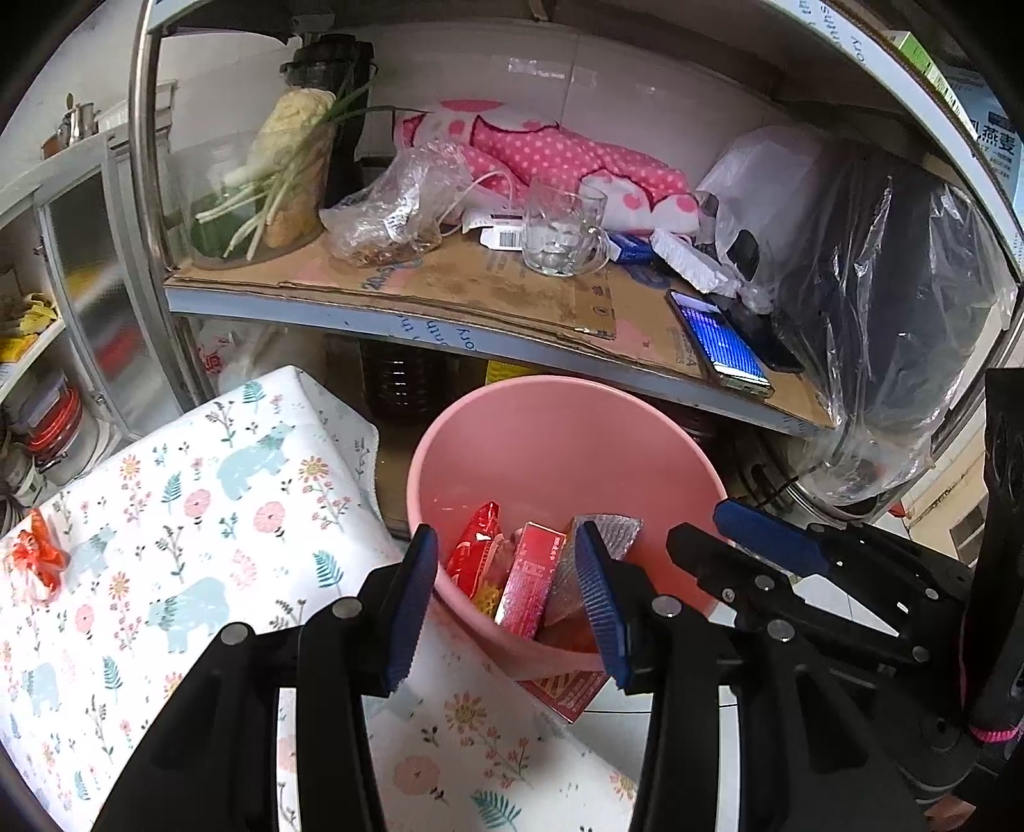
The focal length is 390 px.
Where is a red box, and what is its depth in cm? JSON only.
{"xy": [538, 547], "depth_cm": 36.0}
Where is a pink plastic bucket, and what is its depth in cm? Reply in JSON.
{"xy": [556, 448], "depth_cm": 35.0}
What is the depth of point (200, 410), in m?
0.231
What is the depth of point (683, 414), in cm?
63.6
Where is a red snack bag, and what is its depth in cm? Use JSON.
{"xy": [474, 550], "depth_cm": 35.9}
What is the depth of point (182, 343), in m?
0.395
